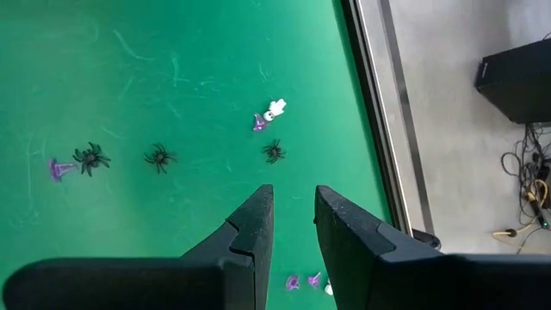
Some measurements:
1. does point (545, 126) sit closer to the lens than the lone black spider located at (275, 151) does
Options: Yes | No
No
